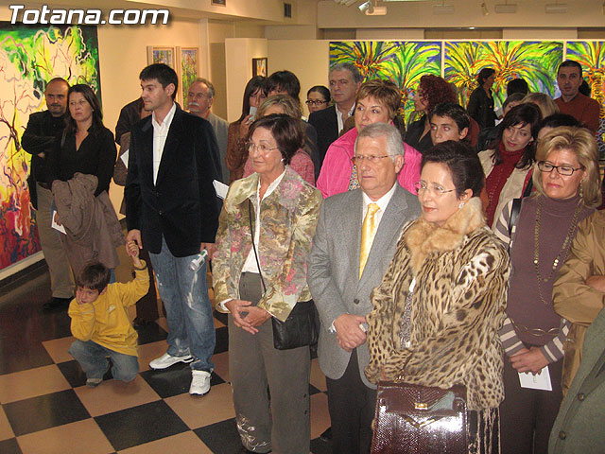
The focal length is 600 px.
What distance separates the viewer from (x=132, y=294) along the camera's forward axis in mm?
3842

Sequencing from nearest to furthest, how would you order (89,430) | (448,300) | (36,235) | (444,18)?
(448,300)
(89,430)
(36,235)
(444,18)

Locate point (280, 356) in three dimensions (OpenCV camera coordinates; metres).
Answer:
(-0.10, 0.60, 2.75)

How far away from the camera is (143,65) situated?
8.03m

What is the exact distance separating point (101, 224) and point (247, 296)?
225 cm

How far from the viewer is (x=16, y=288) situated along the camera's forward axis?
563 cm

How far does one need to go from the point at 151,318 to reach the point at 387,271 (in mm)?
3017

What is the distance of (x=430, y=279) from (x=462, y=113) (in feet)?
6.71

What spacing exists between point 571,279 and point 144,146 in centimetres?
246

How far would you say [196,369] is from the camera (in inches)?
146

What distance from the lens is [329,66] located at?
495 inches

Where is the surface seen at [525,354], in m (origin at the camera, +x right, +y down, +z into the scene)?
(0.87, 0.50, 2.32)

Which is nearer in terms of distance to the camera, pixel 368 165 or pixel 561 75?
pixel 368 165

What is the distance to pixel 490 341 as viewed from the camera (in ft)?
6.75

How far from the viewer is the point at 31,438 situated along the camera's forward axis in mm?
3229

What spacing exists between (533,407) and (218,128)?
333 cm

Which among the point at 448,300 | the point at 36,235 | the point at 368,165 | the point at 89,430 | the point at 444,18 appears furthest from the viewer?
the point at 444,18

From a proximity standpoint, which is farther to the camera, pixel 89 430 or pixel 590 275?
pixel 89 430

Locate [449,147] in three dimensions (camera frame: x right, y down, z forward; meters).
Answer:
(0.52, -0.28, 2.10)

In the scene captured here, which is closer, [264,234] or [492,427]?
[492,427]

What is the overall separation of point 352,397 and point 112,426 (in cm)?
160

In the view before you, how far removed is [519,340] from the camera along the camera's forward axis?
93.4 inches

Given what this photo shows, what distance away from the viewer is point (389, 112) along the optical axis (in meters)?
3.18
